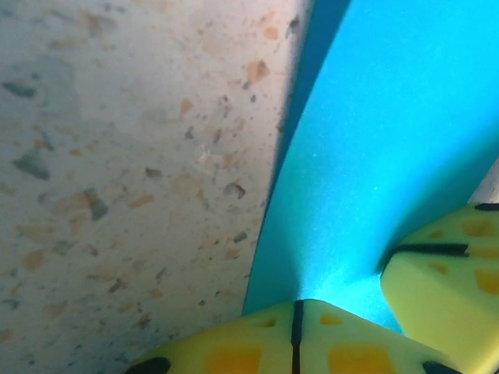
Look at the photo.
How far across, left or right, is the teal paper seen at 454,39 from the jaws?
Right 3.4 cm.
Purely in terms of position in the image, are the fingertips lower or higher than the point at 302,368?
Higher.
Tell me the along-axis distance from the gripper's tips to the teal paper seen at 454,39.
1.9 cm.
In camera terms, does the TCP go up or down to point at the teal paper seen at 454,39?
Up.
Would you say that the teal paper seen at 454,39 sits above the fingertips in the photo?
Yes.
